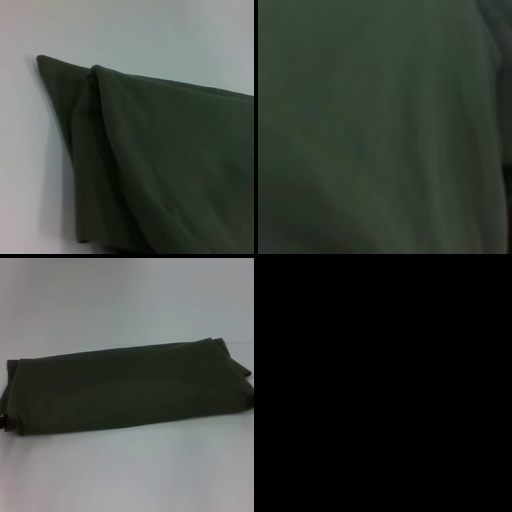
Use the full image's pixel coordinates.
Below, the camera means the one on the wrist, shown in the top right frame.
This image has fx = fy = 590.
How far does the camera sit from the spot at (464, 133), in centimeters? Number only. 25.2
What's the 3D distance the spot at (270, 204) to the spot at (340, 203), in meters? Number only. 0.036
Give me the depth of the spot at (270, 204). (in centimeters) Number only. 26.4
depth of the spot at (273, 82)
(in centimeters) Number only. 30.0
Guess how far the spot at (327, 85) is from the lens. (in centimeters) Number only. 28.5
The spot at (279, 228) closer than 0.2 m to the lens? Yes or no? No
